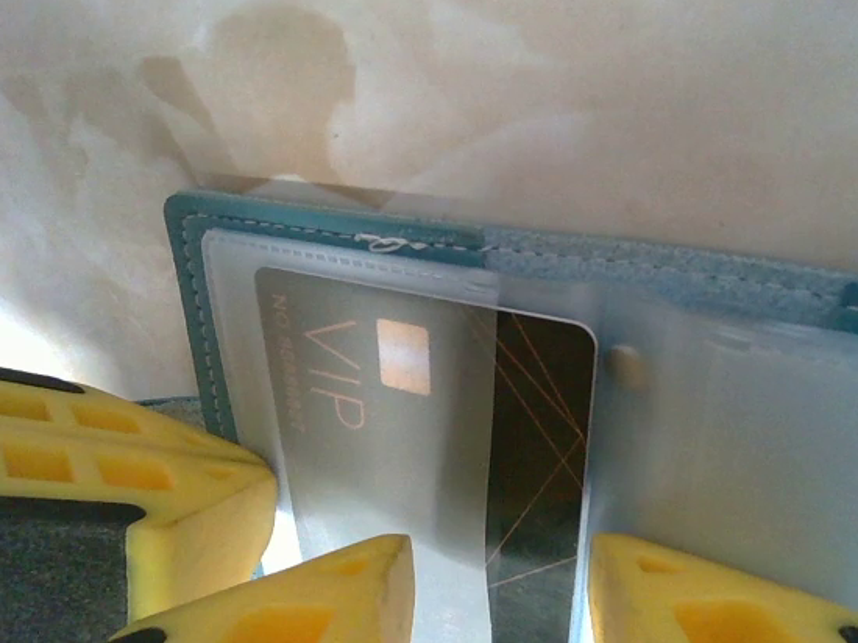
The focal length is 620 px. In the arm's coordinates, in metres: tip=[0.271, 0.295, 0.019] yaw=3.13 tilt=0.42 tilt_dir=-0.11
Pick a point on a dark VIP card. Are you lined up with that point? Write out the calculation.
Dark VIP card: at (538, 419)
Spot straight below the gripper: (507, 556)
Gap right in the image ≈ 0.005 m
Gap up in the image ≈ 0.026 m
Image right, in the arm's axes = (cos(yaw), sin(yaw)) = (cos(3.13), sin(3.13)) = (-1.000, 0.012)
Image up, in the arm's axes = (-sin(yaw), cos(yaw)) = (-0.012, -1.000)
Move = gap right · image right + gap up · image up = 0.005 · (-1.000, 0.012) + 0.026 · (-0.012, -1.000) = (-0.005, -0.026) m
New position = tip + move = (0.271, 0.295) + (-0.005, -0.026) = (0.266, 0.269) m
Length of the move = √((-0.005)² + (-0.026)²) = 0.026 m
Lined up (within 0.02 m)? 0.026 ≥ 0.02, so no
